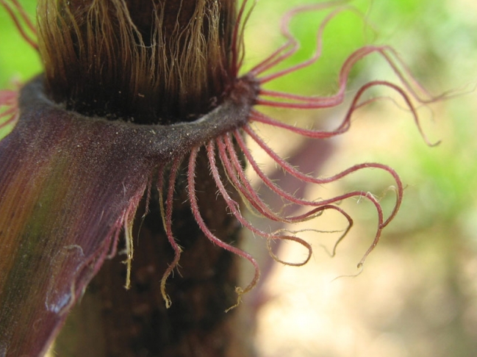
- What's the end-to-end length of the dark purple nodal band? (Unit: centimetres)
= 1.2
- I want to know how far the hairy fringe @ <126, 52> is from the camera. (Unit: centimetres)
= 4.6
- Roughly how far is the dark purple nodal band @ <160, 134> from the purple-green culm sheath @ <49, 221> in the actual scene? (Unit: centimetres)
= 0.8
